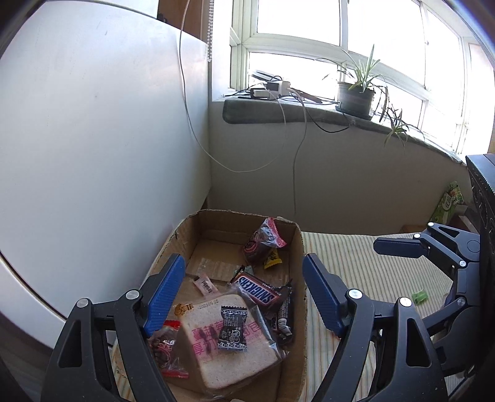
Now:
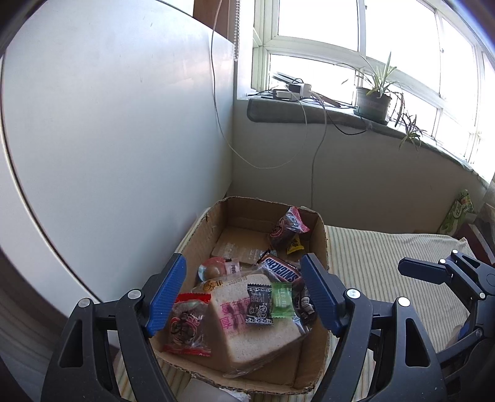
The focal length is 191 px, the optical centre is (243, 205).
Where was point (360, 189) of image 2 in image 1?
[344, 187]
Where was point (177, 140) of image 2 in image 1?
[143, 152]
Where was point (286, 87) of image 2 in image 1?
[264, 86]
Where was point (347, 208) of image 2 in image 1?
[332, 208]
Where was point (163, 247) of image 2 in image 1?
[137, 266]
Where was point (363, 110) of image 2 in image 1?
[345, 105]
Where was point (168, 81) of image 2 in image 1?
[128, 90]
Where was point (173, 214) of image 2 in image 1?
[145, 230]
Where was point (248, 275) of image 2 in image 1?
[220, 297]
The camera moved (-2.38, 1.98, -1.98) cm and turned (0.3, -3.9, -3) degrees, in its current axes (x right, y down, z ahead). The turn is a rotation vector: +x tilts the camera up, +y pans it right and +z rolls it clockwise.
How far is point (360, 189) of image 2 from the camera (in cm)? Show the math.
In image 1: (344, 187)
Lens distortion: too large to triangulate
Estimated depth: about 62.2 cm
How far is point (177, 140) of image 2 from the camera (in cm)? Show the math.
In image 1: (143, 152)
Lens distortion: too large to triangulate
Estimated depth: about 28.7 cm
